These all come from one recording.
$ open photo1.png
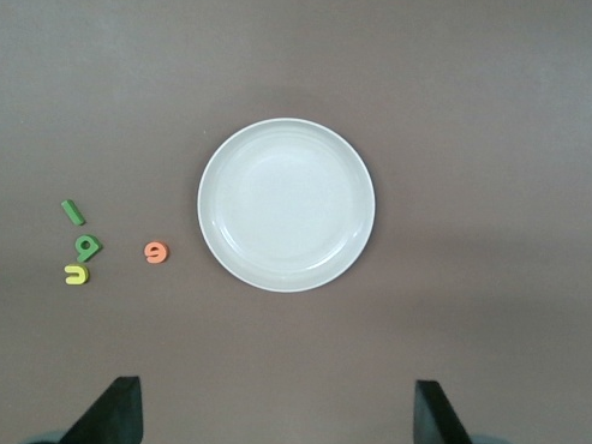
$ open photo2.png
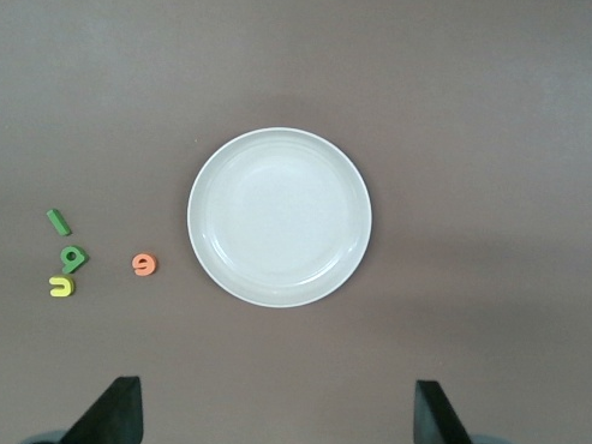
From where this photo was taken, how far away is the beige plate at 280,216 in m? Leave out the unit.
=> 0.523
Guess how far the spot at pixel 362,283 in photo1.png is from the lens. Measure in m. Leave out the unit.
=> 0.563
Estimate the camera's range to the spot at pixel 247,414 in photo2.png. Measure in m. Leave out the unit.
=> 0.577
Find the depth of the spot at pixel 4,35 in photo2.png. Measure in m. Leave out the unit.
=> 0.501
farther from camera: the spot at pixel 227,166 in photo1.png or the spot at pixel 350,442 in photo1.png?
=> spot at pixel 350,442 in photo1.png
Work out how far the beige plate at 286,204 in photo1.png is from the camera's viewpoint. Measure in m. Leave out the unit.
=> 0.542
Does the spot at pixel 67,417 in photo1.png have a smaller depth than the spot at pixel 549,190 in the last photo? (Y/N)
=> N.
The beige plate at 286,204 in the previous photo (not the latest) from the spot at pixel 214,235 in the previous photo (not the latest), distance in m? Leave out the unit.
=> 0.090
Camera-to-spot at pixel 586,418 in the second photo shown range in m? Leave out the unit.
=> 0.563
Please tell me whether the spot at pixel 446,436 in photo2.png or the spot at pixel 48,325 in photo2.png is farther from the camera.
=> spot at pixel 48,325 in photo2.png
